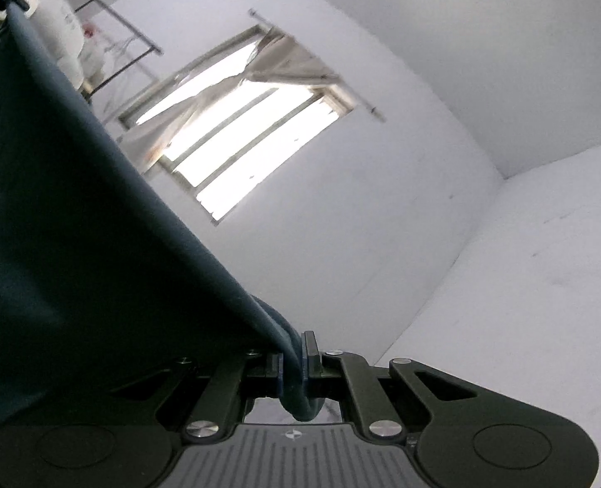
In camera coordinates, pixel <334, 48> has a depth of 1.9 meters.
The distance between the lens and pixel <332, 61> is 1.9 meters.
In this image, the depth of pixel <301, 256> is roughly 1.6 meters.
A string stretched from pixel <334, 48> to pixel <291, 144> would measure 0.8 meters.
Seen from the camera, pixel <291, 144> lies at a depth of 1.8 meters.
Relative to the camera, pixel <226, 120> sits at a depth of 1.7 meters.
